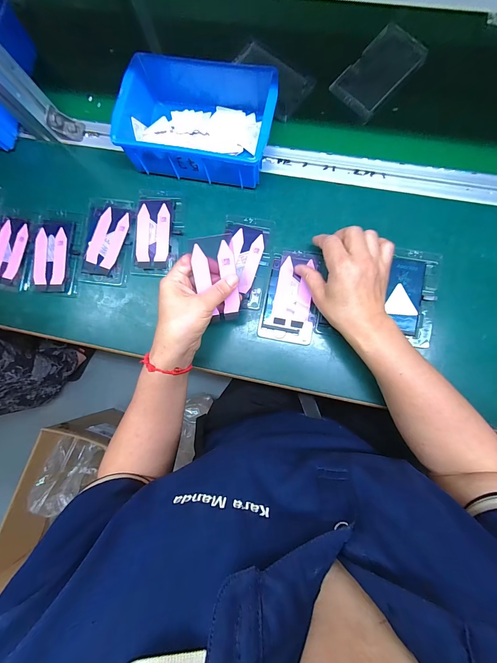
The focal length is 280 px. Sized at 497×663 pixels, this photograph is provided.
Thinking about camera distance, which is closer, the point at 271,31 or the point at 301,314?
the point at 301,314

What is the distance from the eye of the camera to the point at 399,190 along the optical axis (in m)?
0.401

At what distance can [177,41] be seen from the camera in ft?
2.033

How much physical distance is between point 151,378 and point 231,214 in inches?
10.01

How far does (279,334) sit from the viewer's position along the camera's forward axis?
1.271 ft

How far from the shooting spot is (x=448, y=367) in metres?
0.374

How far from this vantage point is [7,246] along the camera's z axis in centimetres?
42.7

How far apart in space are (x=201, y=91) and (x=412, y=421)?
53.6 centimetres

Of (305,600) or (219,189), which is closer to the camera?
(305,600)

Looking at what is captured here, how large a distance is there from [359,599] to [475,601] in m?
0.067

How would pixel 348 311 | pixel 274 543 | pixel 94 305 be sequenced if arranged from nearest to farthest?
pixel 274 543 → pixel 348 311 → pixel 94 305

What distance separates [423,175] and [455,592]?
460mm

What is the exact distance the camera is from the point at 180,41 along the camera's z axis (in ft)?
2.033

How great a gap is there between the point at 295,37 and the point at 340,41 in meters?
0.086

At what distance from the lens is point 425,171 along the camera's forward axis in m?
0.399

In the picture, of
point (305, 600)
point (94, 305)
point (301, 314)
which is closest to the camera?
point (305, 600)

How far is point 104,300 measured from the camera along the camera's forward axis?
0.417 meters

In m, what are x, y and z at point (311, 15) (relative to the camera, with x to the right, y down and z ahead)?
(0.115, -0.574, 0.517)

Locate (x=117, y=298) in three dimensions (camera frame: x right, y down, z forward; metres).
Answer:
(-0.193, -0.048, 0.416)

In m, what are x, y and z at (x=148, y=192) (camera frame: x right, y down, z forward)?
(-0.148, -0.206, 0.420)

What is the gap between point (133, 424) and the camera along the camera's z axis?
13.06 inches

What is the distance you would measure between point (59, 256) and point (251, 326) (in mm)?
306
